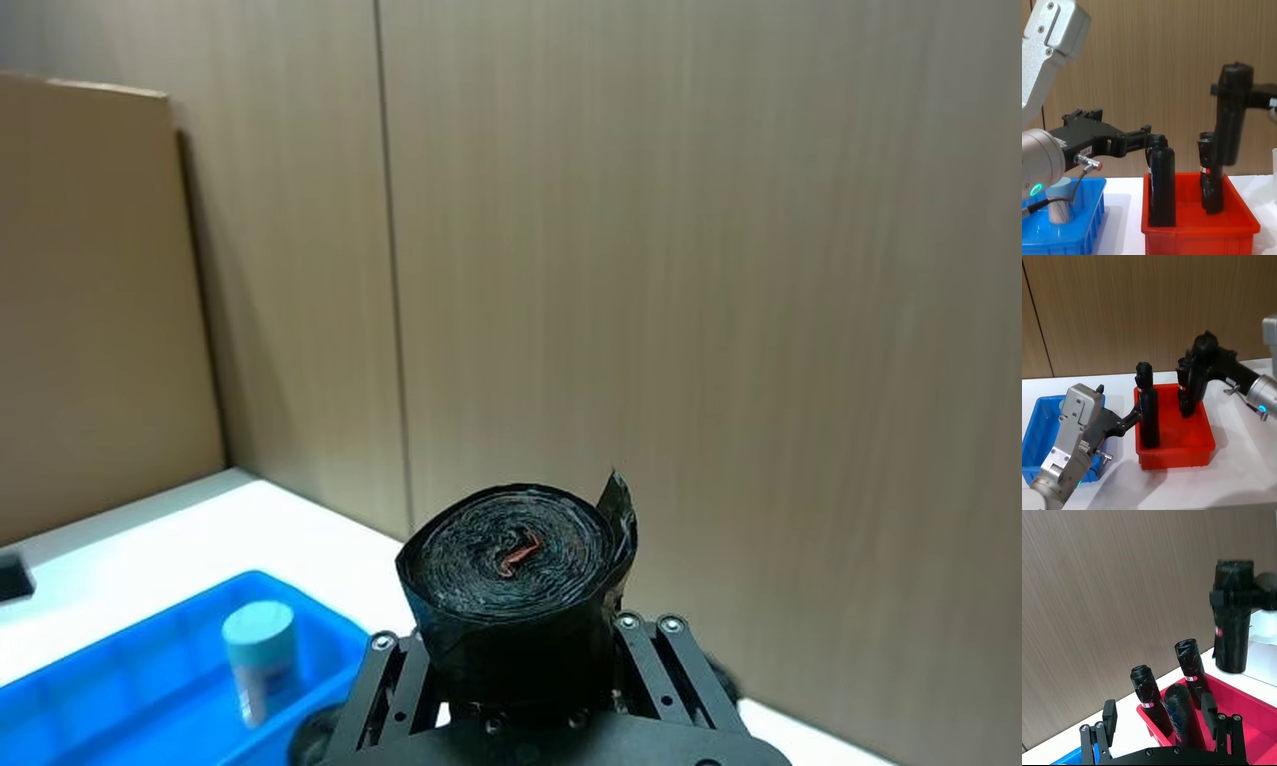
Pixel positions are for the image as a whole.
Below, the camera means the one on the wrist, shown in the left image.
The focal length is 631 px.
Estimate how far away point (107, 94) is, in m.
0.74
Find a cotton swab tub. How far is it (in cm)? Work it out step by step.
Location: (259, 656)
Edges: (234, 669), (293, 655)
Apparent size = sqrt((293 - 234)^2 + (669 - 655)^2) = 61 px
Actual size ≈ 4.1 cm
Depth = focal length * actual size / apparent size = 631 * 4.1 / 61 = 42.4 cm
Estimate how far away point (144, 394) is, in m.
0.83
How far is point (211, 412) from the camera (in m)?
0.90
